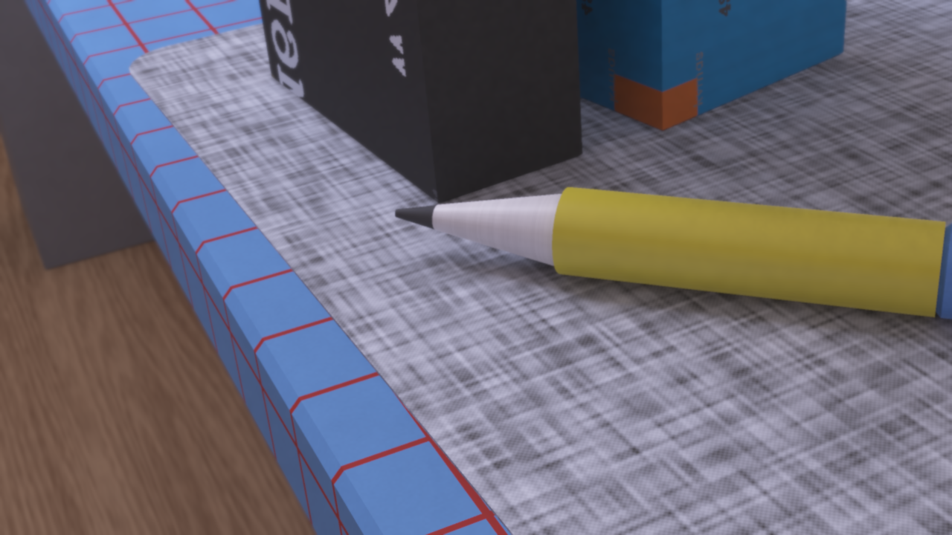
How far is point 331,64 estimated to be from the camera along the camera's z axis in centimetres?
31.1

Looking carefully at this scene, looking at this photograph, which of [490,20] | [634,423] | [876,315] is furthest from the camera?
[490,20]

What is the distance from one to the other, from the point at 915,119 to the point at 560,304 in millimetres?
109

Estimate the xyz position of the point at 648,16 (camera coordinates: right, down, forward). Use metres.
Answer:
(0.038, -0.056, 0.294)

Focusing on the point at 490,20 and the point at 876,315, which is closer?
the point at 876,315

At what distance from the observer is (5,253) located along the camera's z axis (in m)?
1.94

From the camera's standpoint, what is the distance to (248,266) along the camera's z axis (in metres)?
0.27

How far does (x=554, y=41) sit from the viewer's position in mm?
280

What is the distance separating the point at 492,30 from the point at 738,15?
0.07 meters

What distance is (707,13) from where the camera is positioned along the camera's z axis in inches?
11.77

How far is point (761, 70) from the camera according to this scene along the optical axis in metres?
0.32

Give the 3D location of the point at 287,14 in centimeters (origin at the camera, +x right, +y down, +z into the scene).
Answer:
(-4.7, -6.3, 32.6)

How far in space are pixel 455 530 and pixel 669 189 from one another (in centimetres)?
11.2

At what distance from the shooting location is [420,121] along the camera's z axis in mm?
276

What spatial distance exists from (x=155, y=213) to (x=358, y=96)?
62mm

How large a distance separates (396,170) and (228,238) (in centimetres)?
4.2

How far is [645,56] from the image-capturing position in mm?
299

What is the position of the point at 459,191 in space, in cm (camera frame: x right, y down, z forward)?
(-0.4, -1.6, 28.3)

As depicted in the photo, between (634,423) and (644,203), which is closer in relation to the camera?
(634,423)

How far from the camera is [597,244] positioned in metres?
0.24

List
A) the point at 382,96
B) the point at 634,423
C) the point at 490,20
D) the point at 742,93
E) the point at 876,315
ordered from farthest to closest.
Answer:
the point at 742,93 → the point at 382,96 → the point at 490,20 → the point at 876,315 → the point at 634,423

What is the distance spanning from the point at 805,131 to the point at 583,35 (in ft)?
0.19
